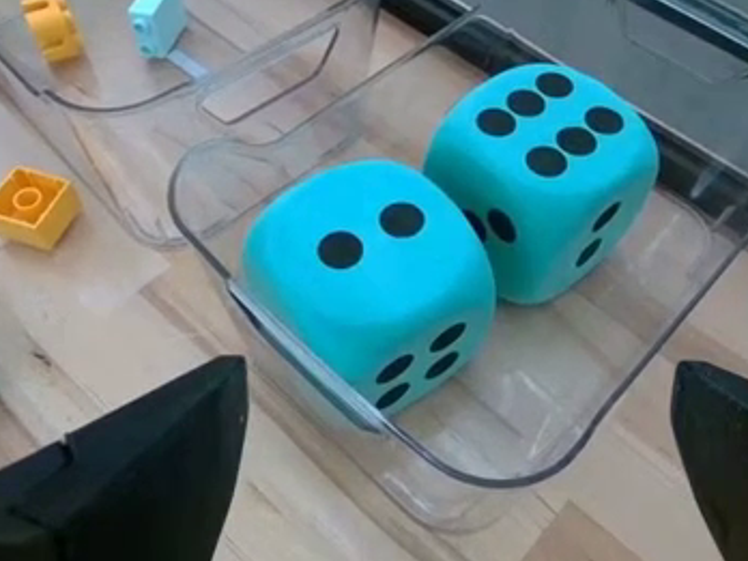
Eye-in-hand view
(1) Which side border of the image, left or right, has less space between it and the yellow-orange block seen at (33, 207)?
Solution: Left
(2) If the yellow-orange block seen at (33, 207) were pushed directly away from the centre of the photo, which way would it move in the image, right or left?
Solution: Left
